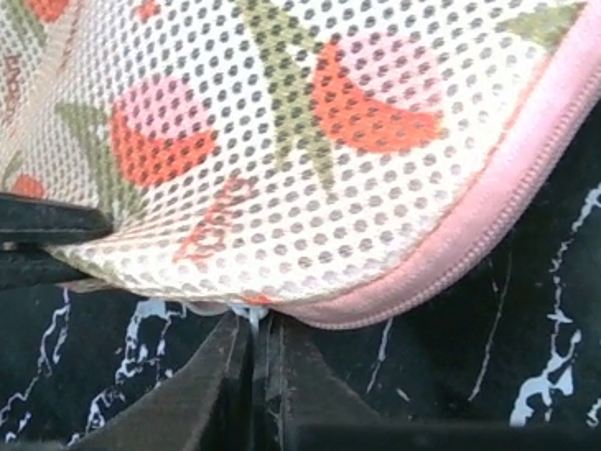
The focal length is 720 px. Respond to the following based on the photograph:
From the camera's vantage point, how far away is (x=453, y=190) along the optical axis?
4.44 inches

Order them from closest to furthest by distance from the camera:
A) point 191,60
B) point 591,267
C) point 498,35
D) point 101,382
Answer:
point 498,35, point 191,60, point 591,267, point 101,382

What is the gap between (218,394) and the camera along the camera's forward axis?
3.71 inches

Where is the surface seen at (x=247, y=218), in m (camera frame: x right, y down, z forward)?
(-0.009, -0.001, 0.127)

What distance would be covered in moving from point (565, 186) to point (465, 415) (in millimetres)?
65

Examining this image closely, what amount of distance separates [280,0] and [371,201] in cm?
4.4

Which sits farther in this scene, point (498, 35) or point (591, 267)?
point (591, 267)

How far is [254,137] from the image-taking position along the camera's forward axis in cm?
13.2

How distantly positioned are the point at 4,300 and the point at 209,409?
0.742ft

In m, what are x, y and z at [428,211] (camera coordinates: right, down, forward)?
(0.020, -0.002, 0.113)

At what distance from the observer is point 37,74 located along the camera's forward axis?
6.78 inches

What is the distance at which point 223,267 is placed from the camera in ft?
0.406

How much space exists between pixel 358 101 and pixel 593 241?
3.37 inches

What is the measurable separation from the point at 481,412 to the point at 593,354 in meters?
0.032

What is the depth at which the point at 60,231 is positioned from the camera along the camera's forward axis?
133mm

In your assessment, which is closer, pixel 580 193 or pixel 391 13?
pixel 391 13

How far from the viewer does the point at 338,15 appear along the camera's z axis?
0.421 ft

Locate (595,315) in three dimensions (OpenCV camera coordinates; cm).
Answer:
(7.2, 2.2, 17.4)

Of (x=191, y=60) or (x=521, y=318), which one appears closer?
(x=191, y=60)

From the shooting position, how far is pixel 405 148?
4.63 inches

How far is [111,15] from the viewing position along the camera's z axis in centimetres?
15.5

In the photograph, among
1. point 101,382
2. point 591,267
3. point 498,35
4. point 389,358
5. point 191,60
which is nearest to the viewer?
point 498,35

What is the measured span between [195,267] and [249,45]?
0.142 feet
